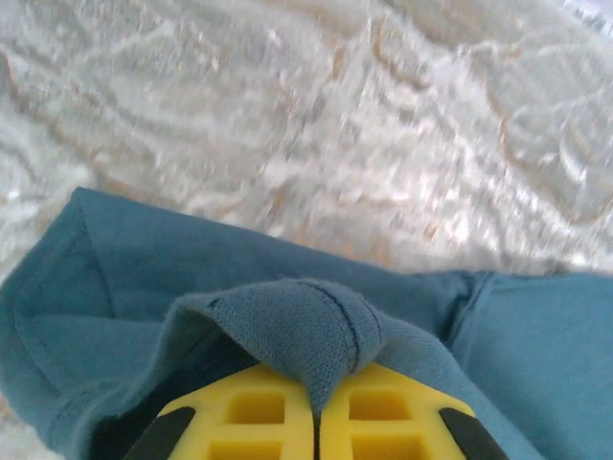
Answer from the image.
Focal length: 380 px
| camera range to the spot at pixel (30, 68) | 0.183 meters |
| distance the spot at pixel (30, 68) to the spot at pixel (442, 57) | 0.232 meters |
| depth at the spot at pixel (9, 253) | 0.171 meters |
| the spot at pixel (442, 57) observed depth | 0.241 meters |
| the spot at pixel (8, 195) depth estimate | 0.174 meters |
